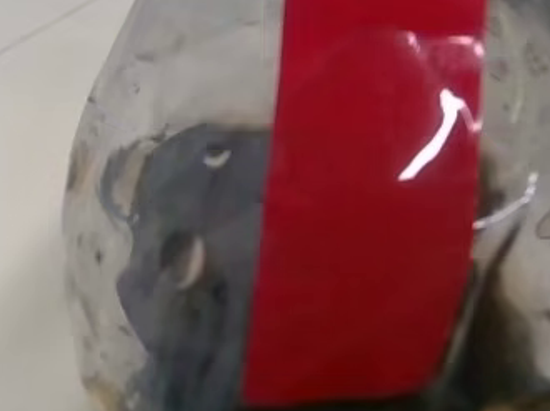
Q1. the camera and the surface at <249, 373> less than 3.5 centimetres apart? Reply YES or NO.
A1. NO

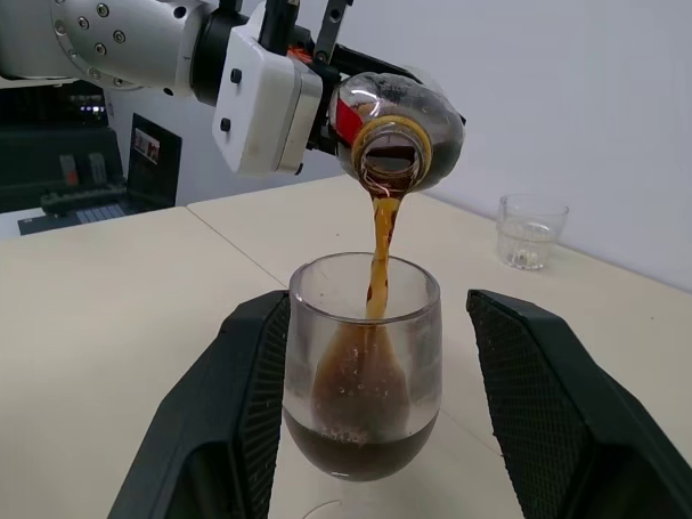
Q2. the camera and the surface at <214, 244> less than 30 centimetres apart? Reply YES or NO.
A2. NO

